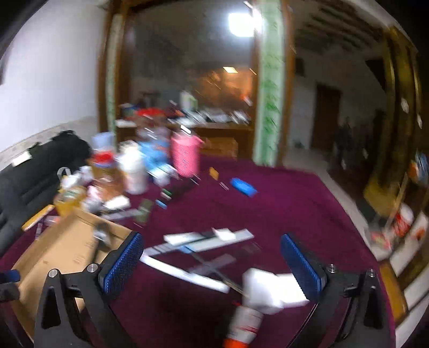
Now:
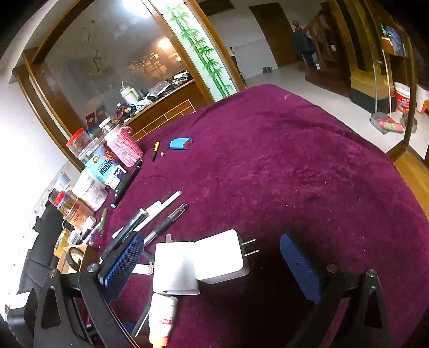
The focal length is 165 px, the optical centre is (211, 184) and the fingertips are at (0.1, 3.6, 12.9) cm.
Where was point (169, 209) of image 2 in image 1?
[243, 243]
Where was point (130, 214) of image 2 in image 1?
[188, 225]
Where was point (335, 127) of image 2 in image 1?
[357, 235]
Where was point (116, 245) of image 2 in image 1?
[173, 250]
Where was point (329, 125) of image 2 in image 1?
[355, 233]
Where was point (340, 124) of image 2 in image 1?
[358, 232]
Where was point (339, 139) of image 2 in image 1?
[358, 245]
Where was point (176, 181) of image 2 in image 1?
[242, 221]
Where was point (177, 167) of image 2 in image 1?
[242, 209]
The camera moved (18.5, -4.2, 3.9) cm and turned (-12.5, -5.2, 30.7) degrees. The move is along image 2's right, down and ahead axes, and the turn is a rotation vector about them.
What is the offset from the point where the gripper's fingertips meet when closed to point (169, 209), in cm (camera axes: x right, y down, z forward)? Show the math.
Same point in image 1: (243, 243)
Lens distortion: small
With the camera's turn undone = (243, 243) rotated by (12.5, 5.2, -30.7) degrees = (273, 180)
Parallax in x = 273 - 169 = 104 px
Pixels from centre = 273 - 211 = 62 px
Depth = (focal length * move right - pixels from centre * move ahead) / parallax = (165 * 18.5 - 62 * 3.9) / 104 = (3052.5 - 241.8) / 104 = 2810.7 / 104 = 27.0 cm
Right of the camera ≈ -7.1 cm
Down from the camera ≈ 4.1 cm
From the fingertips = (right, down, depth) - fingertips = (-7.1, 4.1, 27.0) - (0.1, 3.6, 12.9) = (-7.2, 0.5, 14.1) cm
Between the fingers? no
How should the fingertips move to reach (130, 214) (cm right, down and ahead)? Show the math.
Same point in image 1: (188, 225)
Lens distortion: too large to triangulate
Depth ≈ 31.4 cm
Right of the camera ≈ -17.2 cm
Down from the camera ≈ 6.2 cm
From the fingertips = (right, down, depth) - fingertips = (-17.2, 6.2, 31.4) - (0.1, 3.6, 12.9) = (-17.3, 2.6, 18.5) cm
Between the fingers? no
